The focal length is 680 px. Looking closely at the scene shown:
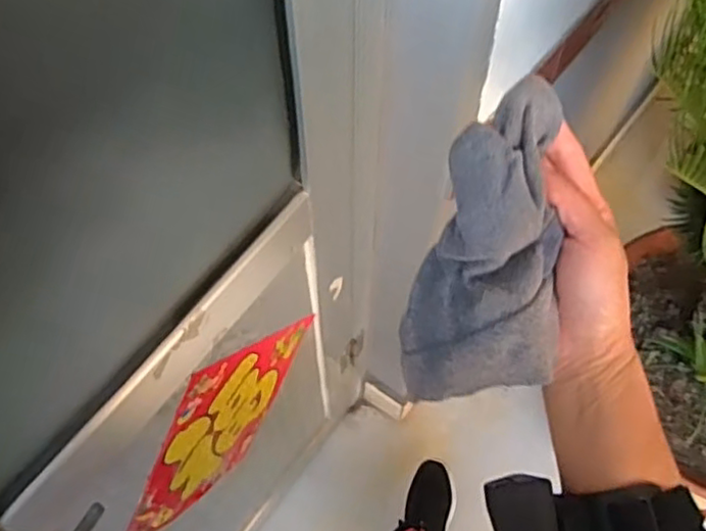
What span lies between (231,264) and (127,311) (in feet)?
0.321

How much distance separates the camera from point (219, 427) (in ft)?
2.553

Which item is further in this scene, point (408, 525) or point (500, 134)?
point (408, 525)

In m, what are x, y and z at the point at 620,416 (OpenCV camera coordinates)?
(0.139, 0.078, 0.353)

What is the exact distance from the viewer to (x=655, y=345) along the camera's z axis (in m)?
1.072

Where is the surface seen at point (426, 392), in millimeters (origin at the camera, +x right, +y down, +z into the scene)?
(42, 72, 386)

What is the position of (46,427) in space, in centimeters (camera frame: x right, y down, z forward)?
(-23.0, 12.1, 50.8)

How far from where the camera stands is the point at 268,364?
817mm

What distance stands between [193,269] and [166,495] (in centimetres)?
32.5

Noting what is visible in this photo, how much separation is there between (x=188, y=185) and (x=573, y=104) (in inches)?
24.59

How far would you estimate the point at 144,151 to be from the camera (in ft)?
1.717

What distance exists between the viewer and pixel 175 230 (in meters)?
0.551

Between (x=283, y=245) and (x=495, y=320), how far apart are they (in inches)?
12.83

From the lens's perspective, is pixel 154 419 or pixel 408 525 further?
pixel 408 525

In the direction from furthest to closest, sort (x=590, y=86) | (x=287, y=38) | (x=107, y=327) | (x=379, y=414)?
(x=379, y=414) → (x=590, y=86) → (x=107, y=327) → (x=287, y=38)

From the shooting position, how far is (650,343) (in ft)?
3.549

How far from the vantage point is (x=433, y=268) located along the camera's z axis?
38.6cm

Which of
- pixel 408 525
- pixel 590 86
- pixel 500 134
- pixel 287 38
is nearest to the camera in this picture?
pixel 500 134

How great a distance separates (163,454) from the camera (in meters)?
0.691

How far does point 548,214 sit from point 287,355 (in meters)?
0.550

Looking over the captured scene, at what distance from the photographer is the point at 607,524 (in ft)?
1.110

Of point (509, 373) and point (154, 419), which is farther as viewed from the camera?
point (154, 419)
